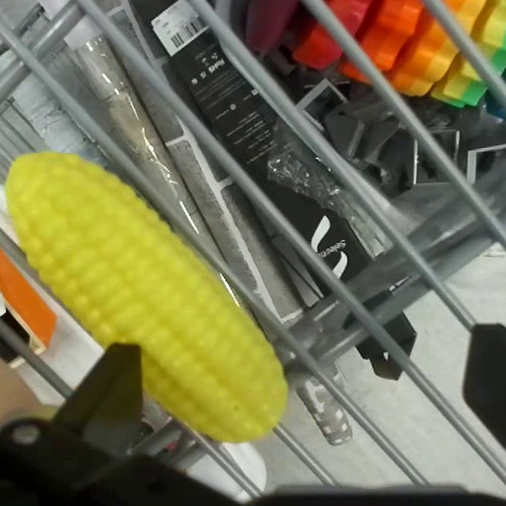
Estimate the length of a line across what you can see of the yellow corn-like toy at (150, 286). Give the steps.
True size ≈ 3.3 cm
Endpoints: (95, 341), (191, 248)
Size in the image = sqrt((191 - 95)^2 + (341 - 248)^2) = 134 px
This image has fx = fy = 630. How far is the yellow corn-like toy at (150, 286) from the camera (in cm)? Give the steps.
Distance from the camera = focal length * true size / size in the image = 630 * 3.3 / 134 = 15.5 cm
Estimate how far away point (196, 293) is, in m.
0.149
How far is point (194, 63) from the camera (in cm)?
59.3
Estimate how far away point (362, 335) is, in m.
0.176
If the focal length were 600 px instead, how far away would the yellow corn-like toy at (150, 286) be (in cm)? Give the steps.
Distance from the camera = focal length * true size / size in the image = 600 * 3.3 / 134 = 14.8 cm
